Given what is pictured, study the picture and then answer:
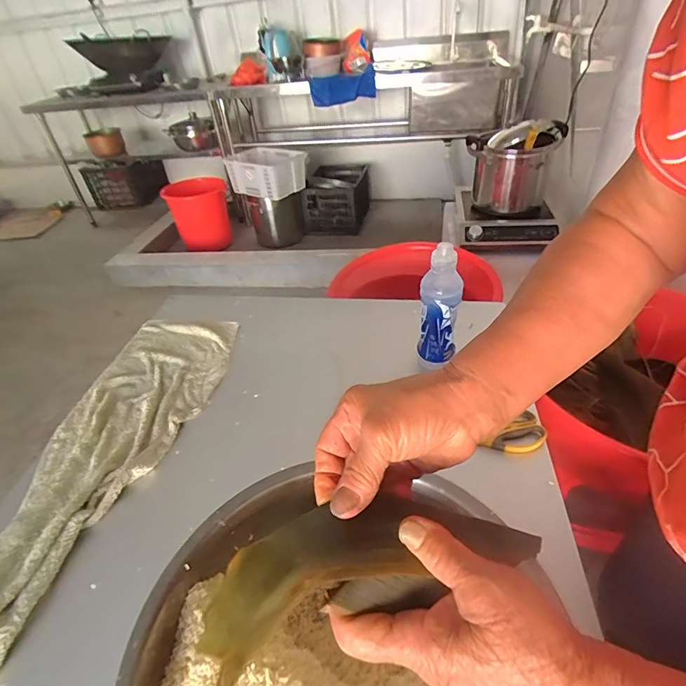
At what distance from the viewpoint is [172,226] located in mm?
2486

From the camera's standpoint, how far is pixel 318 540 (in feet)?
0.84

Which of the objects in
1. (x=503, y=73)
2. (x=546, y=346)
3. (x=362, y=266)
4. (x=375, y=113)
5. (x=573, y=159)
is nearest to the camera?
(x=546, y=346)

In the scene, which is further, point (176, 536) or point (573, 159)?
point (573, 159)

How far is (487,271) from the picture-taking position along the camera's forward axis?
3.527ft

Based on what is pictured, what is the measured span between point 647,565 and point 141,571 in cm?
63.3

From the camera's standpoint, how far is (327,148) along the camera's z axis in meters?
2.46

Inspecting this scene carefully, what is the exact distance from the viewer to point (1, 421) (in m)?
1.48

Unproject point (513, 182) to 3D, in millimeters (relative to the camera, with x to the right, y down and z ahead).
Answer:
(531, -500, 1328)

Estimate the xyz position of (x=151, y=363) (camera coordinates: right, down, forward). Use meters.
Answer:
(-0.367, 0.040, 0.818)

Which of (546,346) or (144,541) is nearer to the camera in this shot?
(546,346)

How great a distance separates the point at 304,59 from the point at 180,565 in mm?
2575

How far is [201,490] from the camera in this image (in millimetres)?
610

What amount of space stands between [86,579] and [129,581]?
0.178ft

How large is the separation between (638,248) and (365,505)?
0.804ft

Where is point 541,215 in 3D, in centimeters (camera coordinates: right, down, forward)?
(62.3, -39.9, 133.9)

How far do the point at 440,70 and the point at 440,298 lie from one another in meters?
2.12

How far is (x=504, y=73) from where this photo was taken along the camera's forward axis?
6.696ft

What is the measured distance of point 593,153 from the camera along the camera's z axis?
1.59 meters

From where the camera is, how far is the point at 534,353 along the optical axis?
10.86 inches

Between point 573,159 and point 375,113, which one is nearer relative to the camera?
point 573,159

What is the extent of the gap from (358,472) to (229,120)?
267.7 centimetres

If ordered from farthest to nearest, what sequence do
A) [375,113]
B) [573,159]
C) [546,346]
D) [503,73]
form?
[375,113] → [503,73] → [573,159] → [546,346]
